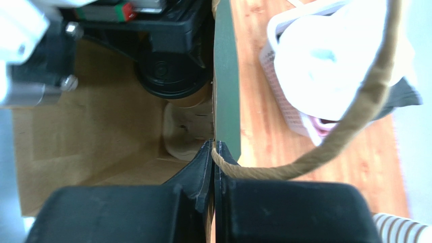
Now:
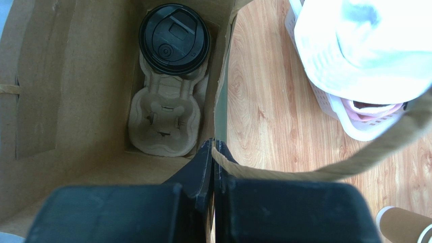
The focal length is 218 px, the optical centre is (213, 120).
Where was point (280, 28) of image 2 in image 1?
[255, 61]
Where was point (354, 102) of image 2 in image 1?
[320, 119]
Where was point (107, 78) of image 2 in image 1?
[125, 92]
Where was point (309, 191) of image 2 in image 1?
on the gripper
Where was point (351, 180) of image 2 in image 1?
hidden
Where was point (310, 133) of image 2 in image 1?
[281, 148]
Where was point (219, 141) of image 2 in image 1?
on the gripper
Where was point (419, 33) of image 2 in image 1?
[361, 69]
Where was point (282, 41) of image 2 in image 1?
[257, 71]
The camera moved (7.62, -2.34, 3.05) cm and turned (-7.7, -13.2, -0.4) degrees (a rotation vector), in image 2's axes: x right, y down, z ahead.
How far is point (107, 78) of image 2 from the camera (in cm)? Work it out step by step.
Same point in image 1: (125, 92)
Lens distortion: small
With the camera's turn undone = (125, 92) rotated by (7.7, 13.2, 0.4) degrees = (178, 64)
Shift in x = 178 - 107 = 71 px
Pixels from centre = 178 - 213 = -35 px
Depth = (focal length · move right - pixels from centre · move ahead) / shift = (218 · 7.62 - (-35) · 3.05) / 71 = (1661.16 - (-106.75)) / 71 = 1767.91 / 71 = 24.9 cm
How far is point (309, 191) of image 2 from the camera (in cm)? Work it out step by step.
Same point in image 1: it moves with the camera, so can't triangulate
Estimated depth ≈ 3.3 cm
